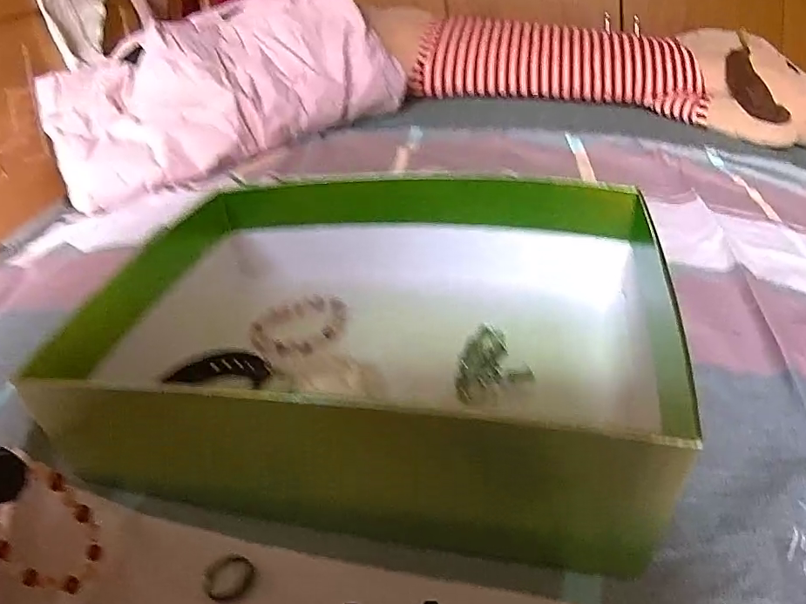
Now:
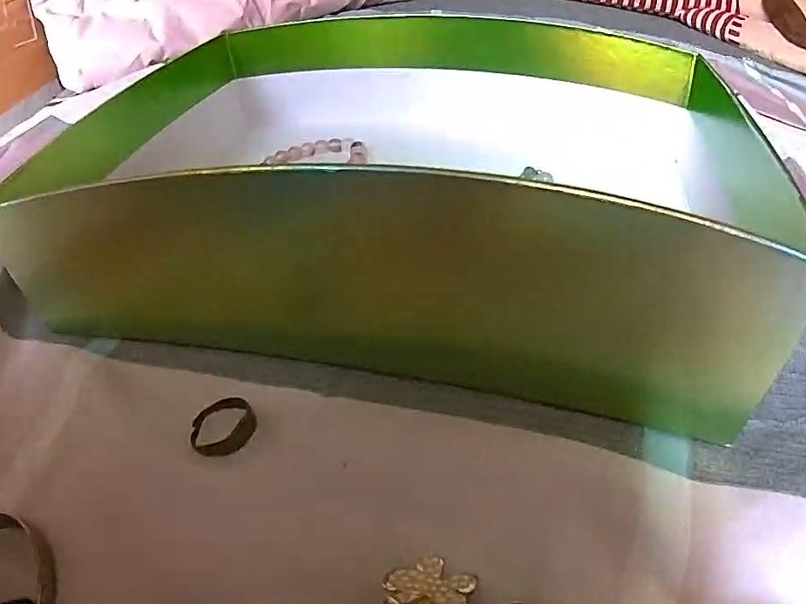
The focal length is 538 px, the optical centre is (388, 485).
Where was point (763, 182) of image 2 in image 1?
[667, 350]
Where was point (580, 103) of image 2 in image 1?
[534, 250]
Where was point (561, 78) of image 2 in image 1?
[518, 225]
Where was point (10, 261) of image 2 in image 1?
[41, 418]
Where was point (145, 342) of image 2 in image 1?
[164, 499]
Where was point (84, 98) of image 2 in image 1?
[94, 222]
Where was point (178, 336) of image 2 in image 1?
[191, 498]
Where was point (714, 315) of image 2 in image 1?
[604, 491]
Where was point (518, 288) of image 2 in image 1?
[448, 480]
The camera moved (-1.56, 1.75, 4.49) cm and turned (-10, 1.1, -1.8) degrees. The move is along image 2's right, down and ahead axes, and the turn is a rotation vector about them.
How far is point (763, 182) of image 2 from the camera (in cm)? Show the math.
Match in image 1: (667, 350)
Lens distortion: too large to triangulate
Estimated depth ≈ 11.7 cm
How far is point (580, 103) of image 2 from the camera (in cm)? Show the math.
Match in image 1: (534, 250)
Lens distortion: too large to triangulate
Estimated depth ≈ 22.1 cm
